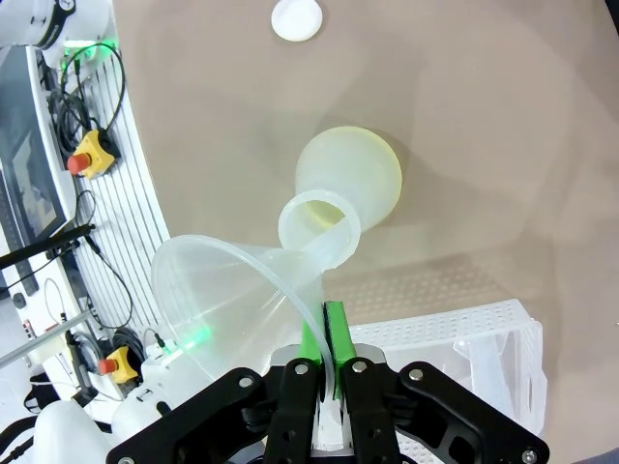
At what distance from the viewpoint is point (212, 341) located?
0.548ft

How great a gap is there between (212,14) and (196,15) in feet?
0.080

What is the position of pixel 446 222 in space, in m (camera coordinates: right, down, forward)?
(0.134, -0.015, 0.334)

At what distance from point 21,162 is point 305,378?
3.394 feet

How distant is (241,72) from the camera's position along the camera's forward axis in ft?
1.183

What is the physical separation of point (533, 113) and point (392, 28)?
0.160 m

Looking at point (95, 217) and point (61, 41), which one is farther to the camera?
point (95, 217)

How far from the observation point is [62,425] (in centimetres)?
36.1

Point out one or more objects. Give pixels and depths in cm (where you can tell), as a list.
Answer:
- funnel (243, 291): 17.2 cm
- flask (350, 178)

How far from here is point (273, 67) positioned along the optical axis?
0.347m

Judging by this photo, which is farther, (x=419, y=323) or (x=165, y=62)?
(x=165, y=62)

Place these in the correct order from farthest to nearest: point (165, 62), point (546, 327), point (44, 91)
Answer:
point (44, 91), point (165, 62), point (546, 327)

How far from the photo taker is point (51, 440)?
0.335 metres

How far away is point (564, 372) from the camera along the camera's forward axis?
1.066ft

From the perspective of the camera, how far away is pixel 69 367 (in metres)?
0.913

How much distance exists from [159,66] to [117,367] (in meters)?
0.701

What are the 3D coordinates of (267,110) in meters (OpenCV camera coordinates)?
(-0.049, -0.138, 0.363)

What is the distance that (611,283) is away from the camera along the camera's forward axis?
11.08 inches
